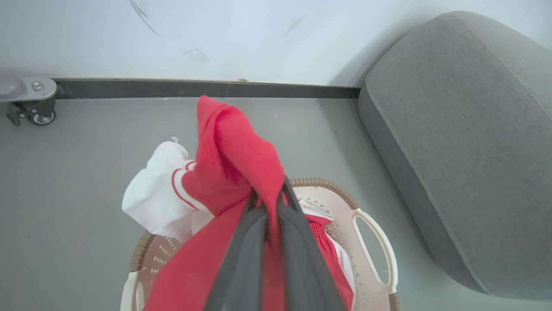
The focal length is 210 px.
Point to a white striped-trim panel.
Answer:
(151, 203)

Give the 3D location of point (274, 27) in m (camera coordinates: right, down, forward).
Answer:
(-0.003, -0.232, 0.401)

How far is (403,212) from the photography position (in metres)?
0.543

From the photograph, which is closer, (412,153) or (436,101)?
(436,101)

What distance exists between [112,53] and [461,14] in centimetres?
65.2

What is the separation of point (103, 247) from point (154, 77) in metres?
0.312

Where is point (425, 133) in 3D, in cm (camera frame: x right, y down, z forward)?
(30.7, -3.4, 42.9)

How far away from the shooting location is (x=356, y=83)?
2.119 ft

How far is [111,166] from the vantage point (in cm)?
36.3

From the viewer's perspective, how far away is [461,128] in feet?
1.221

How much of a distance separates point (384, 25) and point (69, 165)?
2.210 feet

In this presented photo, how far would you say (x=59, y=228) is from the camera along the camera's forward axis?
298mm

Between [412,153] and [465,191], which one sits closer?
[465,191]

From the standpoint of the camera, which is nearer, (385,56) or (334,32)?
(334,32)

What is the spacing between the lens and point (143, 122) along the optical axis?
42.0 cm

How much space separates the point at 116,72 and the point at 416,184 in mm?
650

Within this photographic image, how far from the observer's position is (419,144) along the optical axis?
17.37 inches

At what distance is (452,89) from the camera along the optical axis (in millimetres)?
380
